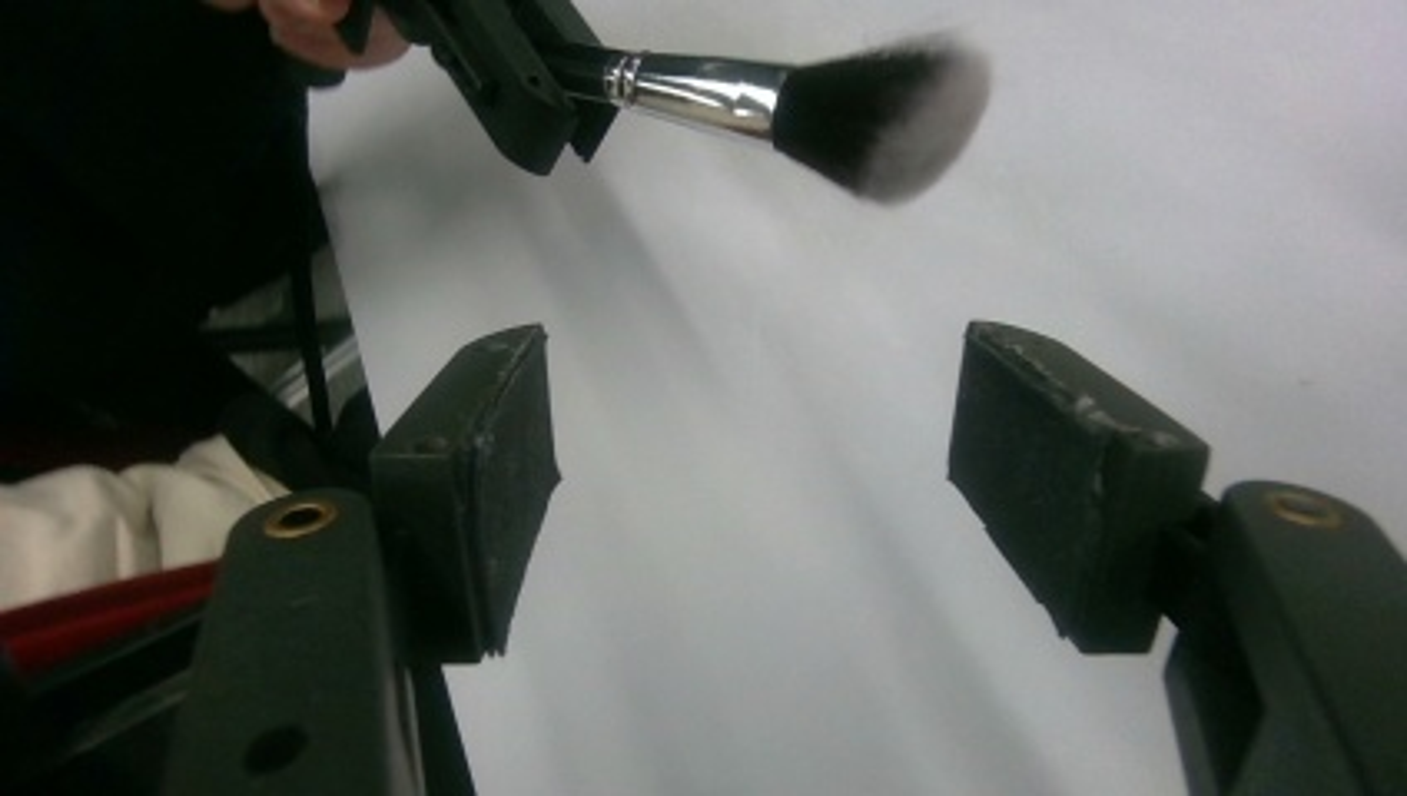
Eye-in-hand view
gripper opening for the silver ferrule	0.012 m
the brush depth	0.114 m
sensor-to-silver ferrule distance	0.140 m
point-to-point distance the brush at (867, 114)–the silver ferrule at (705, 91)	0.039 m
